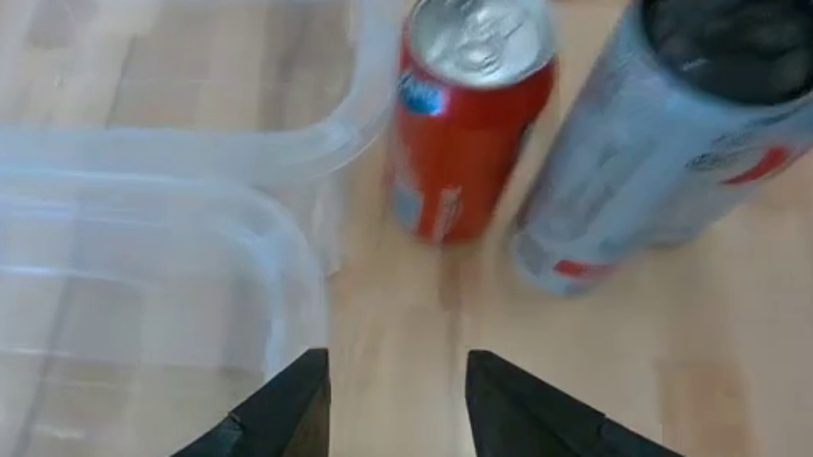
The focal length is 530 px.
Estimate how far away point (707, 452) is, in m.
0.251
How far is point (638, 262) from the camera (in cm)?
28.6
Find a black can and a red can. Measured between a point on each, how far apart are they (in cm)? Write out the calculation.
Black can: at (676, 126), depth ≈ 14.9 cm
Red can: at (471, 112), depth ≈ 19.0 cm
Difference in the image plane ≈ 5.2 cm
Depth difference = 19.0 − 14.9 = 4.1 cm
Distance = √(difference in the image plane² + depth difference²) = √(5.2² + 4.1²) = 6.6 cm
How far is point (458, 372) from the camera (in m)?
0.268
